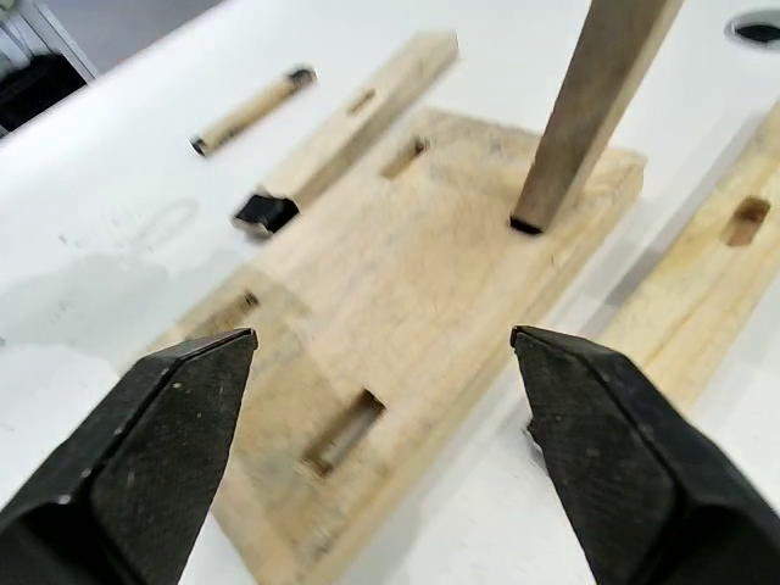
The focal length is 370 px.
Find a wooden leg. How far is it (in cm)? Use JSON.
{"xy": [624, 31], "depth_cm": 10.9}
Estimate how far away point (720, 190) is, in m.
0.164
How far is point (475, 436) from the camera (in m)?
0.151
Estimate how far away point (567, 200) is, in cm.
16.1
